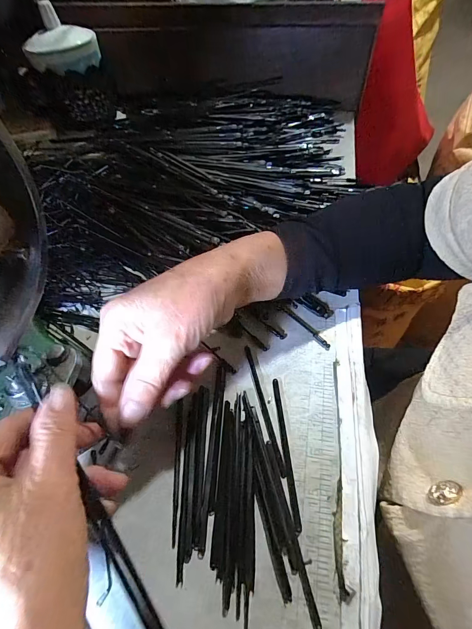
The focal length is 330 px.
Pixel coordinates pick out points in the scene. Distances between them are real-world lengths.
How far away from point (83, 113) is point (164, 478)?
1.642ft

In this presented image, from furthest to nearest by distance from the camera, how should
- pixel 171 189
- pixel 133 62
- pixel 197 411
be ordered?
pixel 133 62
pixel 171 189
pixel 197 411

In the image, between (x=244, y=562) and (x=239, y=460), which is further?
(x=239, y=460)

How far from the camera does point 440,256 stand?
27.2 centimetres

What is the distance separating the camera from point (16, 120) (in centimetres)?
45.6

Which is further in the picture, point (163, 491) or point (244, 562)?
point (163, 491)

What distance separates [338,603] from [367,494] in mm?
60

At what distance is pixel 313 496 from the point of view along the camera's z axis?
0.215 m

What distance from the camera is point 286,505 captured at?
0.699 ft

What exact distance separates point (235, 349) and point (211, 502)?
112 millimetres

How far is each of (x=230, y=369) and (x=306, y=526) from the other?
0.118 m

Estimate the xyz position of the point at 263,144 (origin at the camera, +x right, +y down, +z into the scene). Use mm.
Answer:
(35, -212, 413)

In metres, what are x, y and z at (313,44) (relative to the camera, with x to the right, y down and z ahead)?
(0.106, -0.368, 0.450)

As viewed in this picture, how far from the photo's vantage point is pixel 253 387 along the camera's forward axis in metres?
0.257

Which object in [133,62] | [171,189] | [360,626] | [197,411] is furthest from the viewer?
[133,62]

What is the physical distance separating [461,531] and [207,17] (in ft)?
1.969

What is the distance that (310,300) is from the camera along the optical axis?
29.8cm

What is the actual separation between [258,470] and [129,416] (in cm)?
9.7

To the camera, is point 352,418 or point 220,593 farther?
point 352,418

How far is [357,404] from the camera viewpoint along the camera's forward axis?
24.4 centimetres

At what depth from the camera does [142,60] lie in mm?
497

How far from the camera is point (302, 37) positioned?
0.444m

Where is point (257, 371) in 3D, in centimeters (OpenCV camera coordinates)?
(1.7, 4.6, 26.5)
